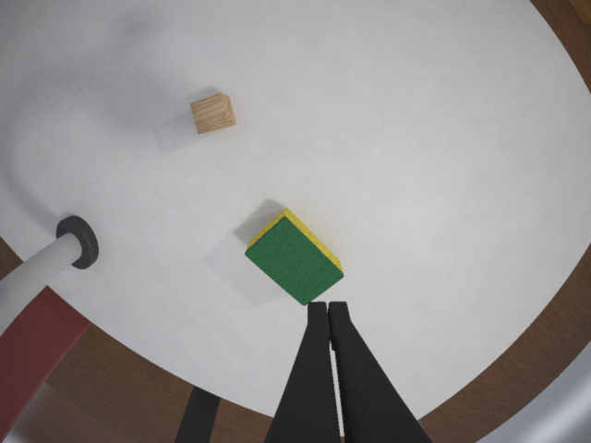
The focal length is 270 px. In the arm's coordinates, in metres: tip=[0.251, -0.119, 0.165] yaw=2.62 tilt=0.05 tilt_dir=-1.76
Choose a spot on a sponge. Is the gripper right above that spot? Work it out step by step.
Sponge: pixel (295, 257)
Going straight down, the gripper lands at: (311, 192)
Error right in the image: about -0.018 m
Error up in the image: about -0.067 m
Image right, in the arm's axes = (cos(yaw), sin(yaw)) = (cos(2.62), sin(2.62)) = (-0.867, 0.498)
Image up, in the arm's axes = (-sin(yaw), cos(yaw)) = (-0.498, -0.867)
Move = error right * image right + error up * image up = -0.018 * (-0.867, 0.498) + (-0.067) * (-0.498, -0.867) = (0.049, 0.049) m
New position = tip + move = (0.251, -0.119) + (0.049, 0.049) = (0.300, -0.070) m
Distance to move = sqrt(0.049^2 + 0.049^2) = 0.069 m
Lined up (within 0.02 m)? 0.069 >= 0.02, so no
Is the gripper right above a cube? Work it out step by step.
Cube: pixel (212, 113)
Going straight down, the gripper lands at: (311, 192)
Error right in the image: about -0.103 m
Error up in the image: about 0.092 m
Image right, in the arm's axes = (cos(yaw), sin(yaw)) = (cos(2.62), sin(2.62)) = (-0.867, 0.498)
Image up, in the arm's axes = (-sin(yaw), cos(yaw)) = (-0.498, -0.867)
Move = error right * image right + error up * image up = -0.103 * (-0.867, 0.498) + 0.092 * (-0.498, -0.867) = (0.043, -0.131) m
New position = tip + move = (0.251, -0.119) + (0.043, -0.131) = (0.294, -0.250) m
Distance to move = sqrt(0.043^2 + (-0.131)^2) = 0.138 m
Lined up (within 0.02 m)? 0.138 >= 0.02, so no
